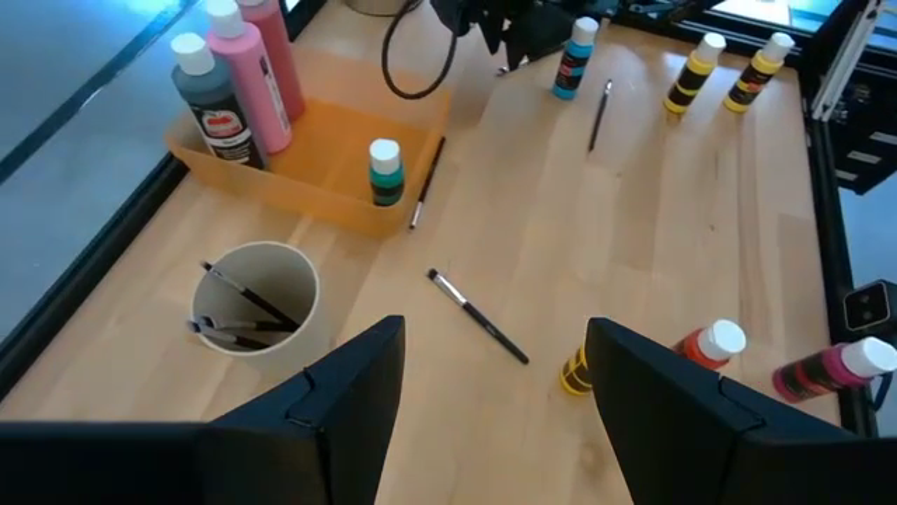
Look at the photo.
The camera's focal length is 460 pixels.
If the image were flipped left-to-right, on which side of the white cap at (866,355) would the cup be, left or right?
1) right 2) left

1

Suppose someone pokes the white cap at (866,355) so it slides left in the picture; does it go toward the centre or away from the centre of the frame?
1) toward the centre 2) away from the centre

1

Judged from the camera's view, is the sentence 'the cup is not on the gripper's right' false or true?
1) true 2) false

1

